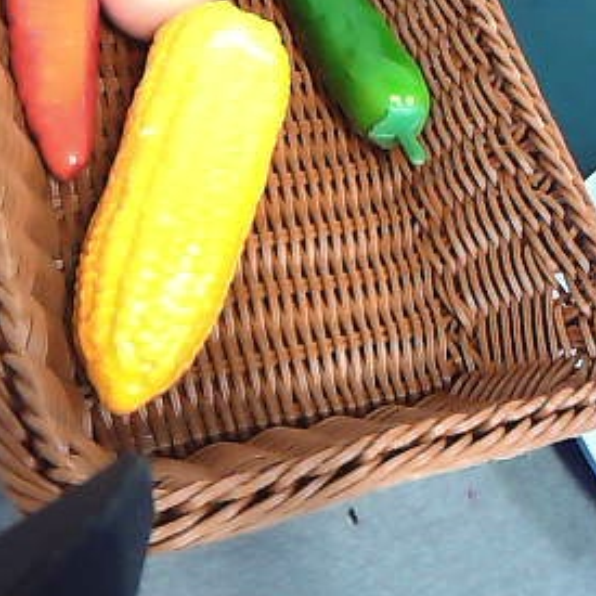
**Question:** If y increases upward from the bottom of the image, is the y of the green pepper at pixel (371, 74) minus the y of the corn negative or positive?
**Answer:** positive

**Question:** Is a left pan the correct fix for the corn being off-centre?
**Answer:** yes

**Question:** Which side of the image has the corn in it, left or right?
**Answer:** left

